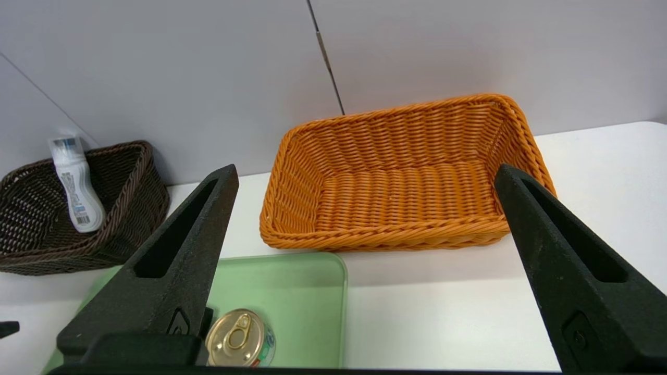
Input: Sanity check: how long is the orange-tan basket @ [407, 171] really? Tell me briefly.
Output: The longest visible dimension of the orange-tan basket @ [407, 171] is 30.1 centimetres.
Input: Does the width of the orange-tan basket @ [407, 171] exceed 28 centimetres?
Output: Nope
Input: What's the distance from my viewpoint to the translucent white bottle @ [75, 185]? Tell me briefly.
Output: The translucent white bottle @ [75, 185] sits 51.5 centimetres from the camera.
